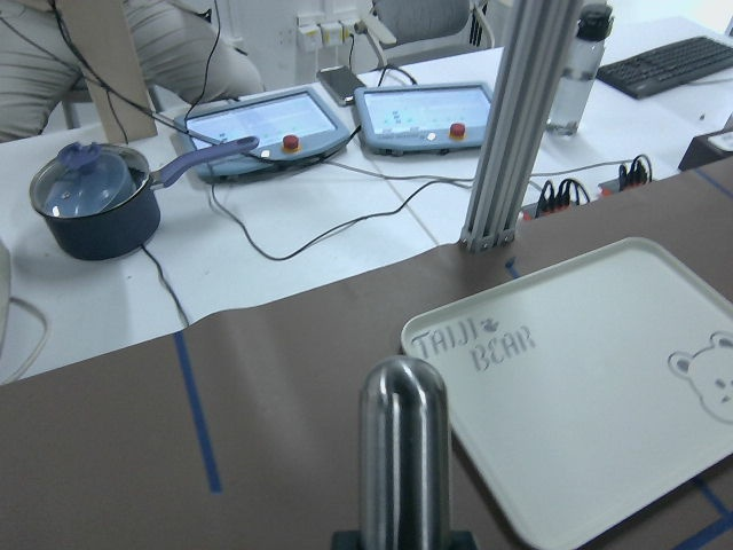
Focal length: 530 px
**Question:** Could you estimate how far the point at <335, 367> is from the camera (cm)? A rough figure will do. Digits only.
**Answer:** 56

**Question:** Which has the lower depth value, the point at <23, 470> or the point at <95, 235>?
**Answer:** point at <23, 470>

**Question:** please estimate depth for the point at <526, 144>
I need it in cm. A rough figure will do. Digits only.
**Answer:** 60

**Question:** What is the Euclidean distance between the point at <477, 418> and the point at <672, 24> (cm)? A rough figure will do. Digits only.
**Answer:** 154

**Question:** Which is farther from the spot the photo was taken from, the point at <672, 24> or the point at <617, 519>?
**Answer:** point at <672, 24>

**Question:** Compute the depth of the point at <477, 418> in camera coordinates. I need it in cm. A rough figure will do. Digits only.
**Answer:** 52

**Question:** Please compute the straight-line distance between the point at <335, 367> and the point at <617, 519>. I need it in cm. A rough figure will do. Digits only.
**Answer:** 29

